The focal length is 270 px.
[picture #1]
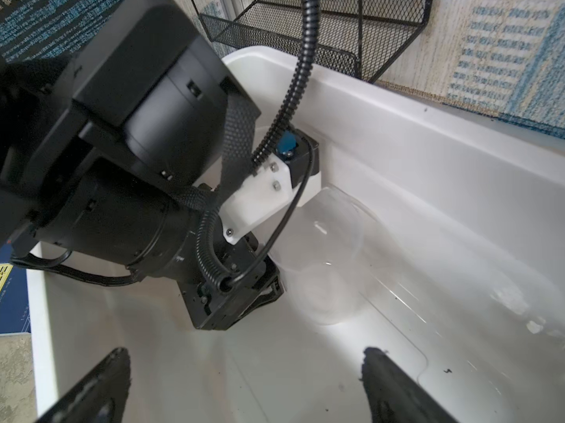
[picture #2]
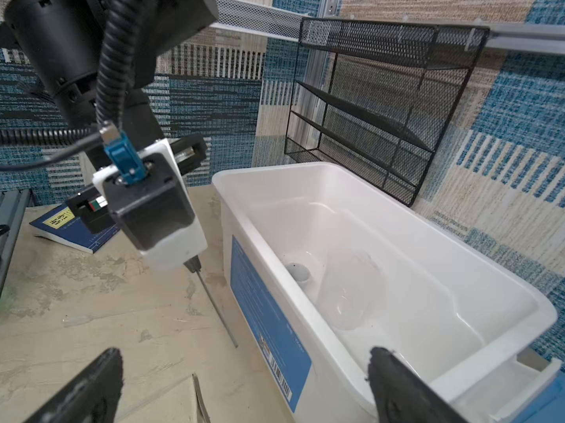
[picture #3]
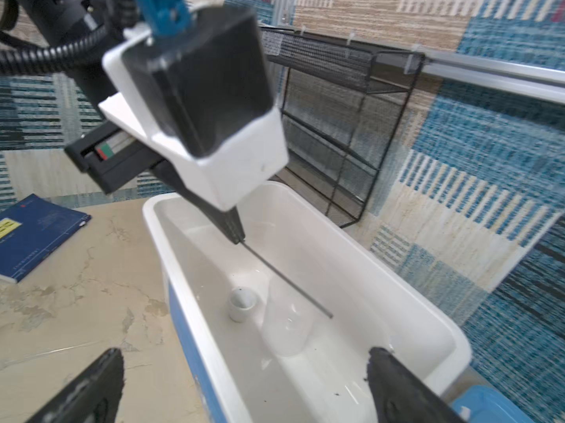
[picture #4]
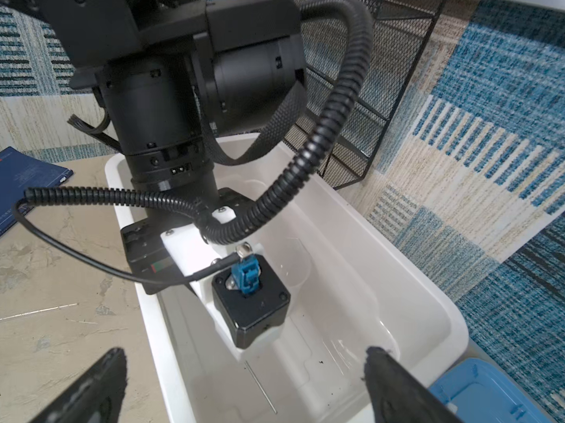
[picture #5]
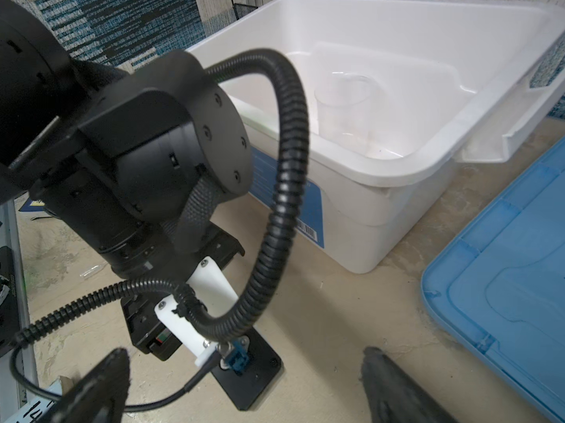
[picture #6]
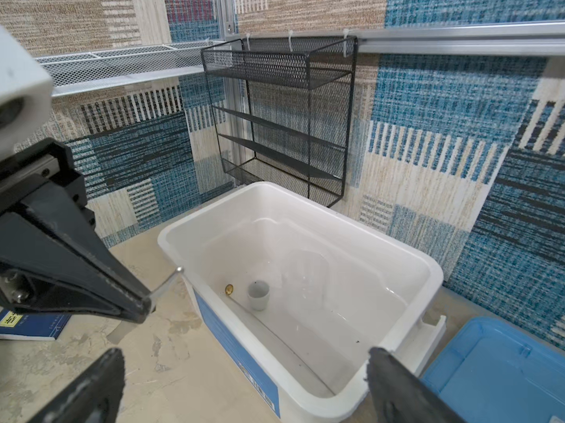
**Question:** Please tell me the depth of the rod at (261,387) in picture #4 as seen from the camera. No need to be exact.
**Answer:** 12 inches

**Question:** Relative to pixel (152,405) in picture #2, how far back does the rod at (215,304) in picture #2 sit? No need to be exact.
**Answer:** 5 inches

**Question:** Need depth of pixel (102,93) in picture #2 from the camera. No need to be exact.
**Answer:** 4 inches

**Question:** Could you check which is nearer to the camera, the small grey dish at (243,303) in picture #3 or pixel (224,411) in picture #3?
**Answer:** pixel (224,411) in picture #3

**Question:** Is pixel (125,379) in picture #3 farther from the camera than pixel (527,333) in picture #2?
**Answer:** yes

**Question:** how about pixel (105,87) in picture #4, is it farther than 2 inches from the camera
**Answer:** yes

